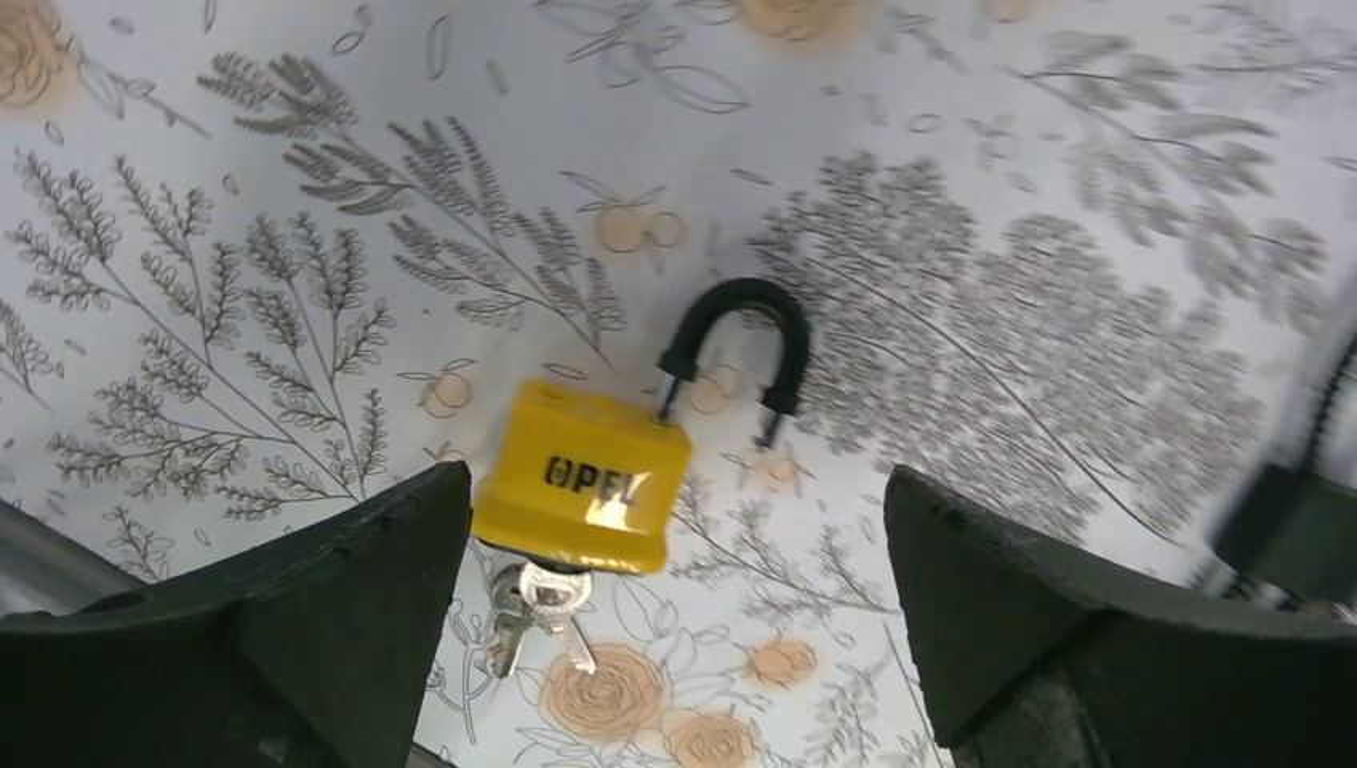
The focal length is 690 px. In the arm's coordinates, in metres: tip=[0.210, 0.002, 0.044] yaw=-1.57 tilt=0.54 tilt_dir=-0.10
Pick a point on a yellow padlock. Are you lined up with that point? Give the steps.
Yellow padlock: pixel (584, 496)
Going straight down, the gripper lands at: (669, 453)
Error right in the image ≈ -0.020 m
Error up in the image ≈ -0.008 m
Image right, in the arm's axes = (cos(yaw), sin(yaw)) = (cos(-1.57), sin(-1.57)) = (0.001, -1.000)
Image up, in the arm's axes = (-sin(yaw), cos(yaw)) = (1.000, 0.001)
Move = error right × image right + error up × image up = -0.020 × (0.001, -1.000) + (-0.008) × (1.000, 0.001) = (-0.008, 0.020) m
Goal = tip + move = (0.210, 0.002) + (-0.008, 0.020) = (0.202, 0.022) m
Length of the move = √((-0.008)² + 0.020²) = 0.022 m
Lined up (within 0.02 m)? 0.022 ≥ 0.02, so no
